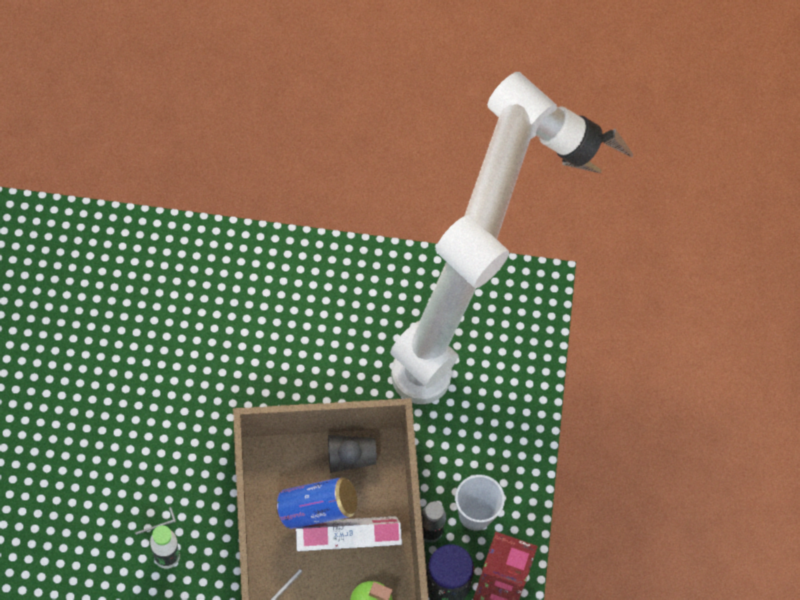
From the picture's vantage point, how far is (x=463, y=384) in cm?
347.2

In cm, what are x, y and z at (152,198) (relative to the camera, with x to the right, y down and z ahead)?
(-54.5, -22.3, 434.8)

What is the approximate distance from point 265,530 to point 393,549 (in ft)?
0.720

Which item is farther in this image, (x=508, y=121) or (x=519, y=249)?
(x=519, y=249)

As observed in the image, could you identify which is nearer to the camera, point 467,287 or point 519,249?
point 467,287

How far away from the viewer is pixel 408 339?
10.968 ft

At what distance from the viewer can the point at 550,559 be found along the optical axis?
4068 millimetres

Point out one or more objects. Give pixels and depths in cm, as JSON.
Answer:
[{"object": "jar", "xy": [449, 573], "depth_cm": 321.1}, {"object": "cup", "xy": [479, 501], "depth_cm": 338.5}]

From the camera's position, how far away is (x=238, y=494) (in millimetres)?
3250

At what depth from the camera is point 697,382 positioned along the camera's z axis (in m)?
4.236

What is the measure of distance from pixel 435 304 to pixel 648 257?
123.3cm

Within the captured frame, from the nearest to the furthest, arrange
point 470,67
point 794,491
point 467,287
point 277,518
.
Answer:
point 467,287 → point 277,518 → point 794,491 → point 470,67

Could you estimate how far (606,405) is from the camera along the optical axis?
4.206 meters

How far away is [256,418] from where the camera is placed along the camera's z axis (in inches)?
131.11

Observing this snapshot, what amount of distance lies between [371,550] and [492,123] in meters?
1.410

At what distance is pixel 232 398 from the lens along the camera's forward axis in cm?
344.3

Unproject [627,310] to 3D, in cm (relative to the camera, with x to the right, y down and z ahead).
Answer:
(49.5, 2.3, 429.5)

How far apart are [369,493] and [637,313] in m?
1.114
